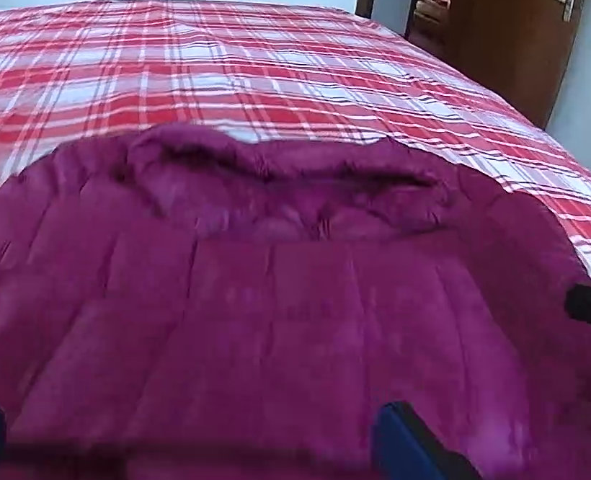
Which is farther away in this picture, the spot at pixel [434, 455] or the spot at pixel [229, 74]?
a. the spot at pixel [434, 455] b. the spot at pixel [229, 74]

b. the spot at pixel [229, 74]

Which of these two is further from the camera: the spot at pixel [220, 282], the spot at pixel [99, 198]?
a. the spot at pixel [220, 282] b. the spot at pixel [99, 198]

b. the spot at pixel [99, 198]

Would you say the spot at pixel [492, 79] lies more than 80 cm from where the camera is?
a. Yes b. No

a. Yes

